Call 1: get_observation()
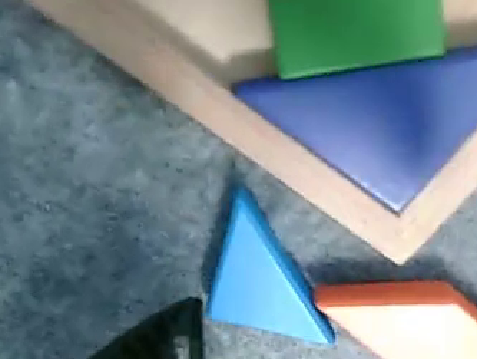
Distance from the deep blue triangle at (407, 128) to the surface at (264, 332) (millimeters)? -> Roughly 69 mm.
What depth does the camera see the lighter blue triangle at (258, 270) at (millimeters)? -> Depth: 156 mm.
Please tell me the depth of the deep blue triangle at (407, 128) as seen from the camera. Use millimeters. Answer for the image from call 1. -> Its depth is about 142 mm.
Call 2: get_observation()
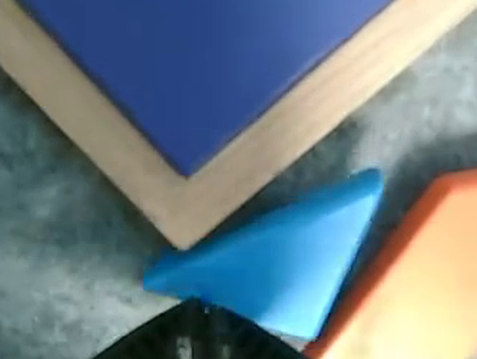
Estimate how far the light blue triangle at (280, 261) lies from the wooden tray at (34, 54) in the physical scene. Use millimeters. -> 54 mm
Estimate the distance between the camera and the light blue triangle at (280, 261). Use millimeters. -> The light blue triangle at (280, 261) sits about 115 mm away.
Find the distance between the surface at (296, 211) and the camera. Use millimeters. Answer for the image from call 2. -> 114 mm, roughly.
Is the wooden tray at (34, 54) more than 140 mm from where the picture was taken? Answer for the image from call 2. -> no
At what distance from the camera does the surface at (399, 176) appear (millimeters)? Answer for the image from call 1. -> About 147 mm.
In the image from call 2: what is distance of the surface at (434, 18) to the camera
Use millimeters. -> The depth is 106 mm.
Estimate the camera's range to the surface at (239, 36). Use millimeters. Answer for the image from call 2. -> The camera is 105 mm from the surface at (239, 36).
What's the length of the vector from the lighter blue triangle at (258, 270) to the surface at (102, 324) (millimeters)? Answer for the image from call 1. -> About 48 mm.
